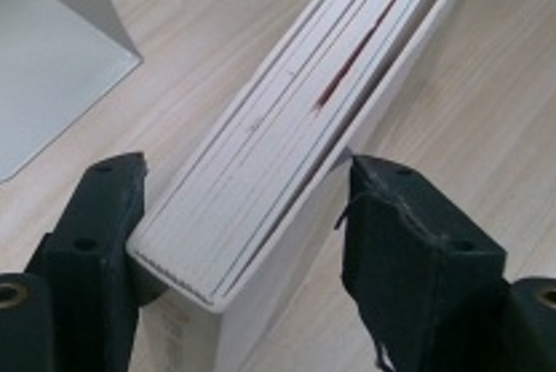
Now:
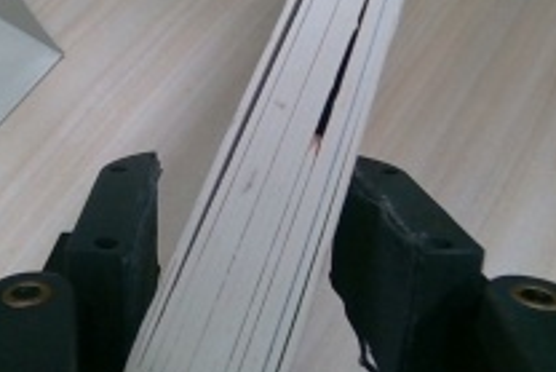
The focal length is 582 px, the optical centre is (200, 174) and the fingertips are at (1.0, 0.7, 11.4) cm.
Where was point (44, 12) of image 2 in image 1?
[129, 18]
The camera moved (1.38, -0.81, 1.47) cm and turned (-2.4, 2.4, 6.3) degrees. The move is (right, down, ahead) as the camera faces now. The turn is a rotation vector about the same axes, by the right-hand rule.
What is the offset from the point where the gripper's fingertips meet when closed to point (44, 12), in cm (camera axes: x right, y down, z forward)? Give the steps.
Match in image 1: (129, 18)
Lens distortion: small
With the camera's turn undone = (129, 18) rotated by (2.4, -2.4, -6.3) degrees = (85, 1)
Parallax in x = 85 − 44 = 41 px
Pixels from centre = 85 − 200 = -115 px
Depth = (focal length × move right − pixels from centre × move ahead) / parallax = (582 × 1.38 − (-115) × 1.47) / 41 = (803.16 − (-169.05)) / 41 = 972.21 / 41 = 23.7 cm
Right of the camera = (x − centre x) × depth / focal length = (44 − 200) × 23.7 / 582 = -6.4 cm
Down from the camera = (y − centre y) × depth / focal length = (12 − 174) × 23.7 / 582 = -6.6 cm
From the fingertips = (right, down, depth) − fingertips = (-6.4, -6.6, 23.7) − (1.0, 0.7, 11.4) = (-7.4, -7.3, 12.3) cm
Between the fingers? no
